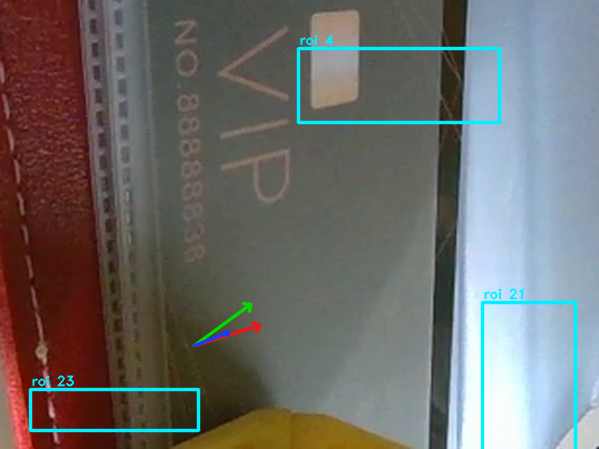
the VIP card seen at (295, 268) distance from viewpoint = 9.3 centimetres
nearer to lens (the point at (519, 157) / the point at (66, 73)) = the point at (66, 73)
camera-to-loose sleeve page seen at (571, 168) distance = 14.1 centimetres
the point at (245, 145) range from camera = 8.4 centimetres
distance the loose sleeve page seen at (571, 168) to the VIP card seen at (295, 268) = 7.0 centimetres
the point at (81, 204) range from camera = 7.5 centimetres
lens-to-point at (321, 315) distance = 9.8 centimetres
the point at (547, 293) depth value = 14.1 centimetres
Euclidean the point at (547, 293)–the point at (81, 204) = 9.5 centimetres
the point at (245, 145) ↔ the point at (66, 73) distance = 2.1 centimetres
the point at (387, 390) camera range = 11.1 centimetres
